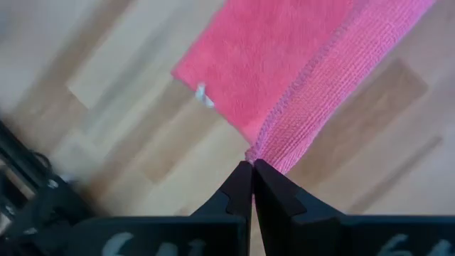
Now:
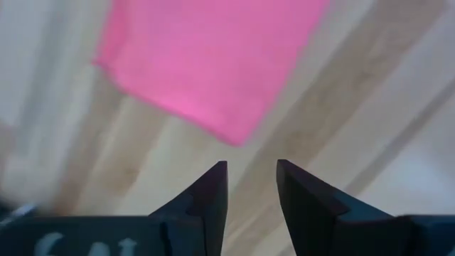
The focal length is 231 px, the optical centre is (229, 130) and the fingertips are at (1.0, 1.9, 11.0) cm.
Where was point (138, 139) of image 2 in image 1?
[186, 138]
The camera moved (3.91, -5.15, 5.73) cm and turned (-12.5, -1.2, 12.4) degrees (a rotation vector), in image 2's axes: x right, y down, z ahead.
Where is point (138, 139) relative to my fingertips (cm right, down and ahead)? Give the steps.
Match in image 1: (186, 138)
Lens distortion: small
With the camera's turn undone = (186, 138) rotated by (12.5, 1.2, -12.4) degrees = (188, 96)
Disparity in x = 188 − 138 = 50 px
Pixels from centre = 188 − 229 = -41 px
Depth = (focal length × move right − pixels from centre × move ahead) ÷ disparity = (231 × 3.91 − (-41) × 5.73) ÷ 50 = (903.21 − (-234.93)) ÷ 50 = 1138.14 ÷ 50 = 22.8 cm
Right of the camera = (x − centre x) × depth ÷ focal length = (138 − 229) × 22.8 ÷ 231 = -9.0 cm
Down from the camera = (y − centre y) × depth ÷ focal length = (139 − 130) × 22.8 ÷ 231 = 0.9 cm
From the fingertips = (right, down, depth) − fingertips = (-9.0, 0.9, 22.8) − (1.0, 1.9, 11.0) = (-10.0, -1.0, 11.8) cm
If I closed now, would that point be between the fingertips? no
